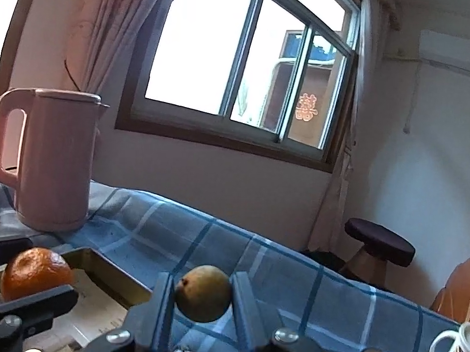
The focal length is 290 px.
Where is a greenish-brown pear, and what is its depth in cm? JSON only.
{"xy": [203, 293], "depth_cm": 11.2}
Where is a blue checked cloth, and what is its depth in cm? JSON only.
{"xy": [327, 301], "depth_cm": 39.7}
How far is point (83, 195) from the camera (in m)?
0.470
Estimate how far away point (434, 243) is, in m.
1.782
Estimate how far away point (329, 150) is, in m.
2.229
